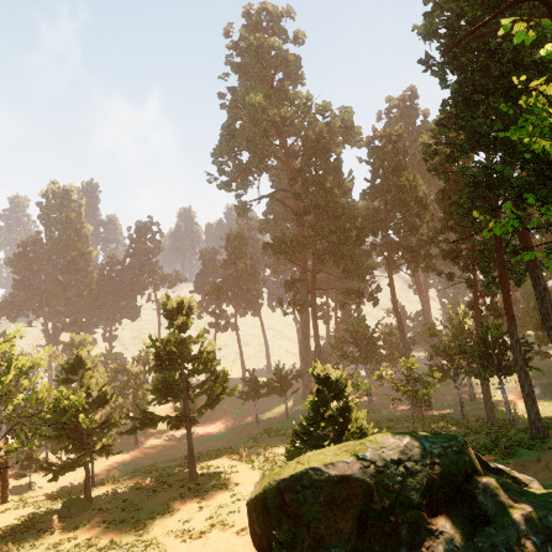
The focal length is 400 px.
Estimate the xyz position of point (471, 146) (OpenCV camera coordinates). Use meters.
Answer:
(11.60, -7.72, 22.11)

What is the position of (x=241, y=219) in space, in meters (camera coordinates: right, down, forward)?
(-6.30, -11.09, 76.29)

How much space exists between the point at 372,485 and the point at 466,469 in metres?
1.99

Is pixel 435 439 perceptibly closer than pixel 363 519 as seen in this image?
No

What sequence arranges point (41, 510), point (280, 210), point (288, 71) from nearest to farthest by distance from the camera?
point (41, 510) → point (288, 71) → point (280, 210)

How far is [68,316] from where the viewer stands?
246 feet

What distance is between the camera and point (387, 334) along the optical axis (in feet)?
141

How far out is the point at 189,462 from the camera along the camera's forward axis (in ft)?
82.4

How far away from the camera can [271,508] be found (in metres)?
9.08

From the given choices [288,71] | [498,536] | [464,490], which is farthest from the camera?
[288,71]

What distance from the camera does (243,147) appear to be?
4749 cm

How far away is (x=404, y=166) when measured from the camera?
41.9 m

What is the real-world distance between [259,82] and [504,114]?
1419 inches

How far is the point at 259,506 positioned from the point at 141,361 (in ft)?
154

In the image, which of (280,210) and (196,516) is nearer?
(196,516)

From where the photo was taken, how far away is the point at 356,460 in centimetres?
807

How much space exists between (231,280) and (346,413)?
51879 mm

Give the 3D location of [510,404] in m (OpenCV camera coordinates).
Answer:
(22.53, 12.23, 36.40)

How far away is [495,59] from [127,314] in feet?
233

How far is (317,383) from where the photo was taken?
526 inches

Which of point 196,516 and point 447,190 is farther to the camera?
point 447,190

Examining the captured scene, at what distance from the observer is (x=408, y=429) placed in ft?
99.9

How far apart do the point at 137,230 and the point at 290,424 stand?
52.7 m
